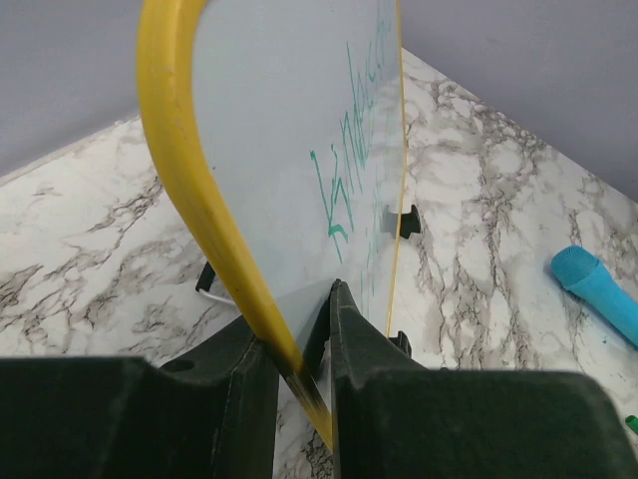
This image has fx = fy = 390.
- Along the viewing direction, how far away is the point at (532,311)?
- 42.6 centimetres
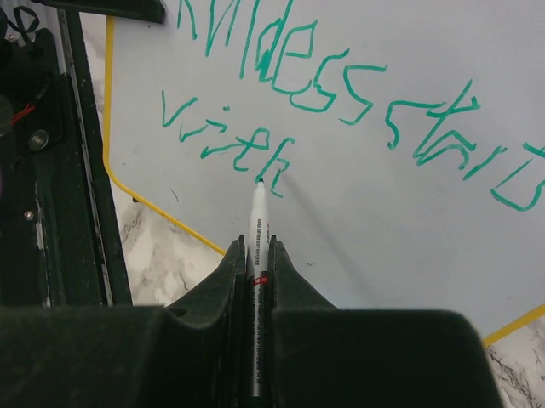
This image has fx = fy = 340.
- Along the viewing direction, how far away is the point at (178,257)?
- 36.1 centimetres
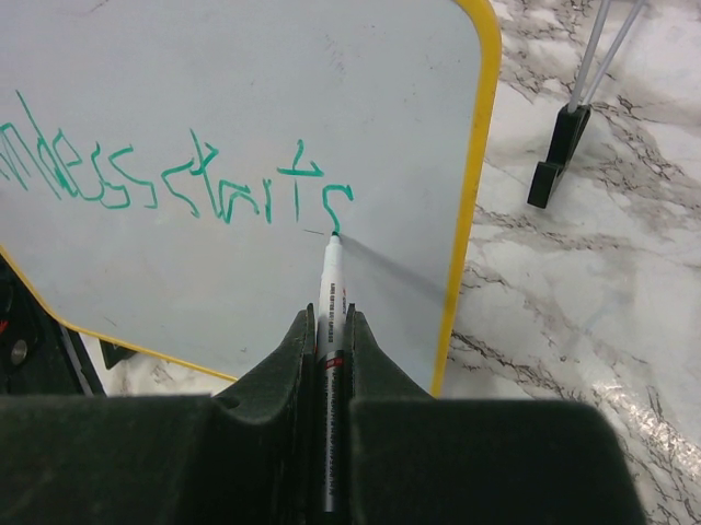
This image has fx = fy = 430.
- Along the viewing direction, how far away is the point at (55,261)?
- 32.3 centimetres
